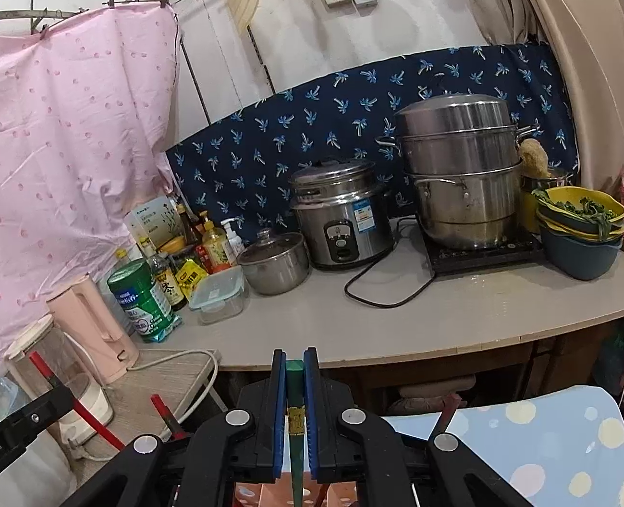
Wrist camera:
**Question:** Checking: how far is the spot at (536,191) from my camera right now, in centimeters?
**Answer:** Maybe 53.2 centimeters.

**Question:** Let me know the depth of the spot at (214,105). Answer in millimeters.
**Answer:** 1024 millimeters or so.

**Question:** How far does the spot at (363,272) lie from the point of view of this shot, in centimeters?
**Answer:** Somewhere near 73.7 centimeters.

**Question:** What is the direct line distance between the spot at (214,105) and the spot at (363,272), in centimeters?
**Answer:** About 85.7 centimeters, straight-line.

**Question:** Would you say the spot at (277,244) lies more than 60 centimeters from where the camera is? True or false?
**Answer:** True.

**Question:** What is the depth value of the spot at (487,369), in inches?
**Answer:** The depth is 21.8 inches.

